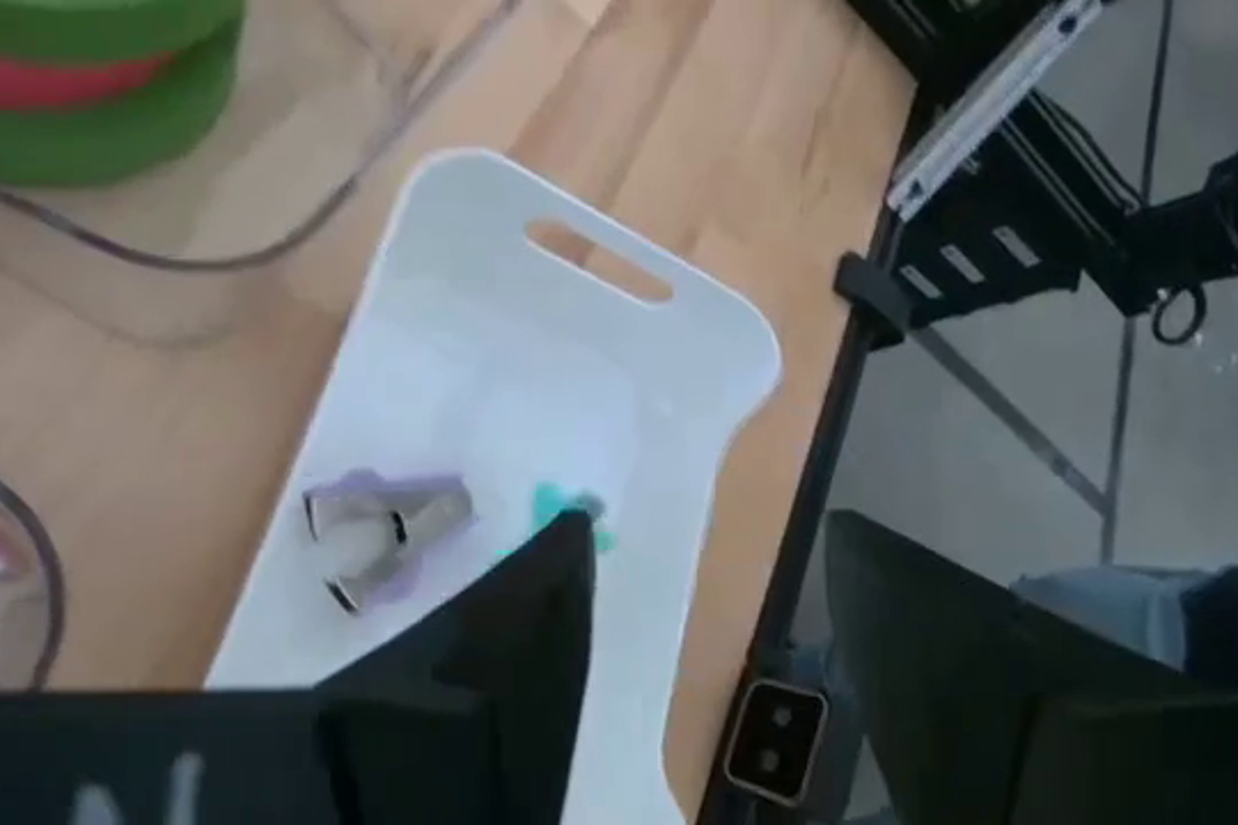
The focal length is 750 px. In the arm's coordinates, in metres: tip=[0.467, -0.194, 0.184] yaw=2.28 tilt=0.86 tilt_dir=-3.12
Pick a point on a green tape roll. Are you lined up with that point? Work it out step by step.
Green tape roll: at (53, 147)
Going straight down, the gripper lands at: (370, 593)
Offset right in the picture: about -0.105 m
Offset up in the picture: about 0.122 m
Picture right, in the arm's axes = (cos(yaw), sin(yaw)) = (cos(2.28), sin(2.28)) = (-0.651, 0.759)
Picture up, in the arm's axes = (-sin(yaw), cos(yaw)) = (-0.759, -0.651)
Move = offset right * picture right + offset up * picture up = -0.105 * (-0.651, 0.759) + 0.122 * (-0.759, -0.651) = (-0.024, -0.159) m
Goal = tip + move = (0.467, -0.194) + (-0.024, -0.159) = (0.443, -0.353) m
Length of the move = sqrt((-0.024)^2 + (-0.159)^2) = 0.161 m
Lined up (within 0.02 m)? 0.161 >= 0.02, so no
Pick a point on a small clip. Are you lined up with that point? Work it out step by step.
Small clip: at (425, 505)
Going straight down, the gripper lands at: (370, 593)
Offset right in the picture: about 0.017 m
Offset up in the picture: about 0.032 m
Picture right, in the arm's axes = (cos(yaw), sin(yaw)) = (cos(2.28), sin(2.28)) = (-0.651, 0.759)
Picture up, in the arm's axes = (-sin(yaw), cos(yaw)) = (-0.759, -0.651)
Move = offset right * picture right + offset up * picture up = 0.017 * (-0.651, 0.759) + 0.032 * (-0.759, -0.651) = (-0.035, -0.008) m
Goal = tip + move = (0.467, -0.194) + (-0.035, -0.008) = (0.432, -0.202) m
Length of the move = sqrt((-0.035)^2 + (-0.008)^2) = 0.036 m
Lined up (within 0.02 m)? 0.036 >= 0.02, so no
